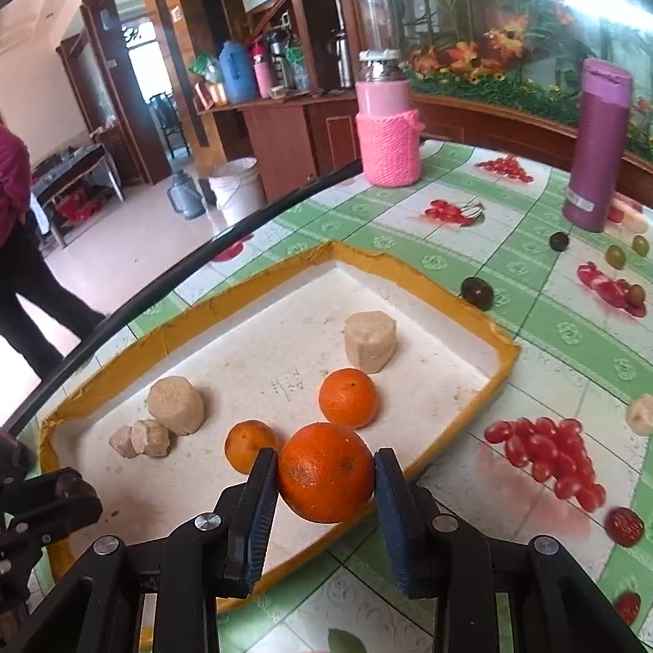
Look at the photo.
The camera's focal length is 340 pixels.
the depth at the orange at (325, 465) in mm?
Answer:
105 mm
What width must the gripper clear to close on the orange at (325, 465) in mm?
Answer:
32 mm
How far does the beige chunk at (369, 334) sit from the orange at (325, 465) in mm?
Answer:
120 mm
What depth does the camera see the beige chunk at (369, 334) at in mm?
Answer:
210 mm
